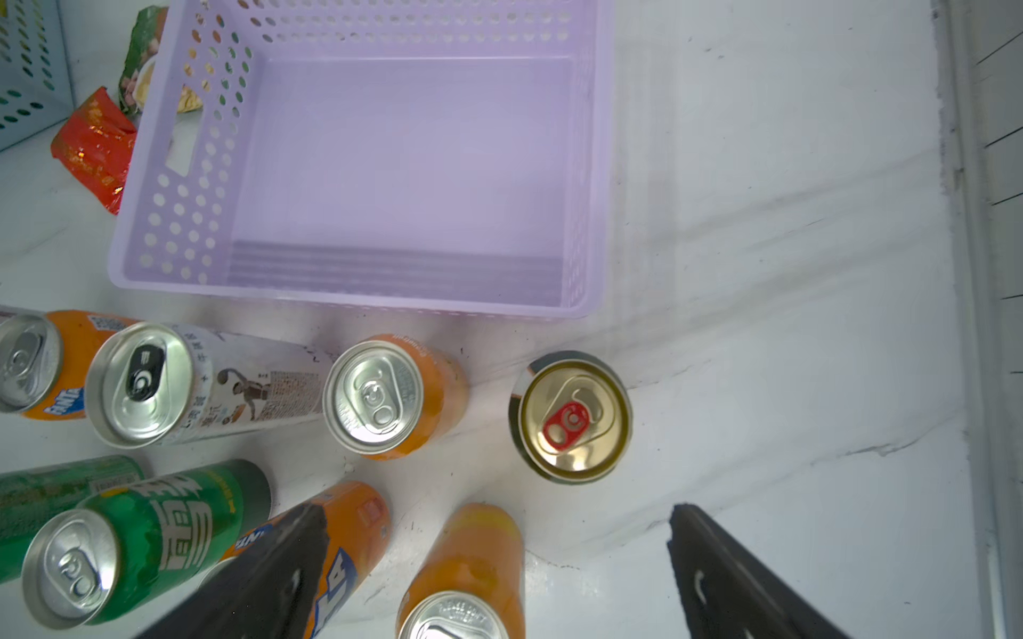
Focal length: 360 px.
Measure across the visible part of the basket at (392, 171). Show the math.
True size ≈ 34.0 cm
Edges: (138, 138), (609, 160)
Size in the image = sqrt((609 - 138)^2 + (160 - 138)^2) = 472 px
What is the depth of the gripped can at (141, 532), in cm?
19.7
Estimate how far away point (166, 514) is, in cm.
21.0
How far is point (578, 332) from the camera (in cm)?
29.3
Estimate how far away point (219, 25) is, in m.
0.313
